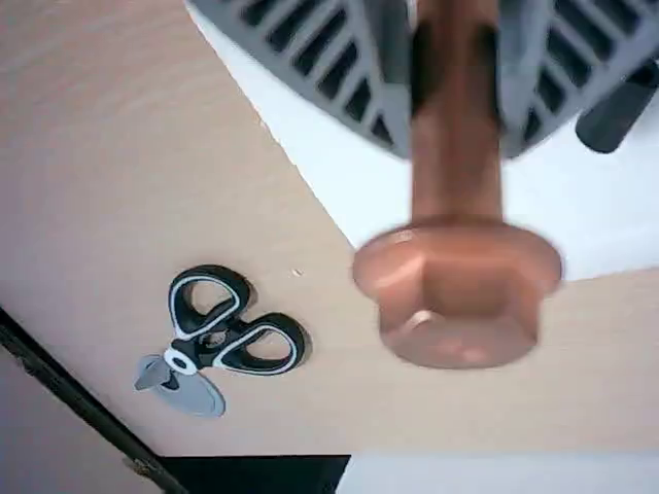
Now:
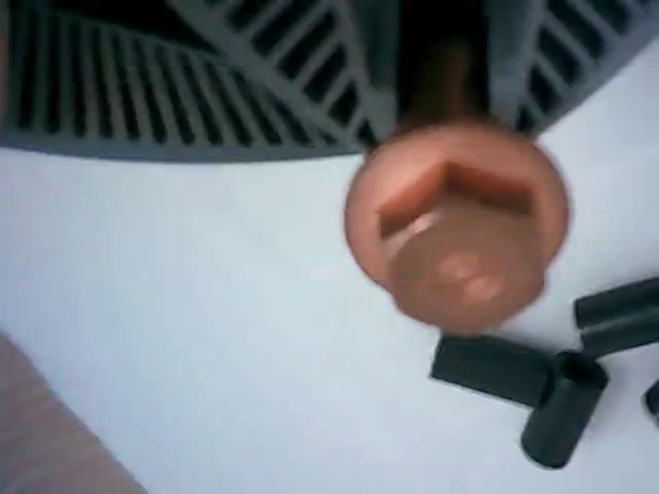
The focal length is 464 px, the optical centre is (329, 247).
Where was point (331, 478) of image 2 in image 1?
out of view
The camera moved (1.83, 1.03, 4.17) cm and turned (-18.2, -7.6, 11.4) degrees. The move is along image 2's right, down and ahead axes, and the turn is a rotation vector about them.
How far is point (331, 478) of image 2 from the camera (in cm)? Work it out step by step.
Match in image 1: out of view, so can't triangulate
Depth ≈ 21.9 cm
